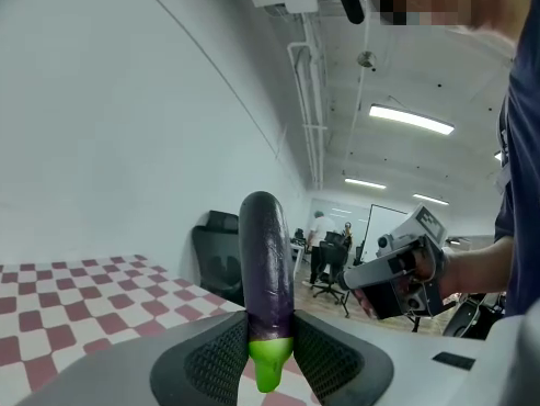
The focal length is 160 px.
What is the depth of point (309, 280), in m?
3.493
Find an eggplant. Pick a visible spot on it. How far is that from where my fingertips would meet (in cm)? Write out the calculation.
Where the fingertips would meet: pixel (280, 304), depth ≈ 11.0 cm
Eggplant: pixel (264, 266), depth ≈ 9.1 cm
Ahead = object depth − fingertip depth = 9.1 − 11.0 = -1.9 cm
Right of the fingertips ≈ -1.1 cm
Down from the fingertips ≈ -3.2 cm
Straight-line distance = √(ahead² + right² + down²) = √((-1.9)² + (-1.1)² + (-3.2)²) = 3.9 cm
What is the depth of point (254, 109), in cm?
154.1
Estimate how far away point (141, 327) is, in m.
0.324
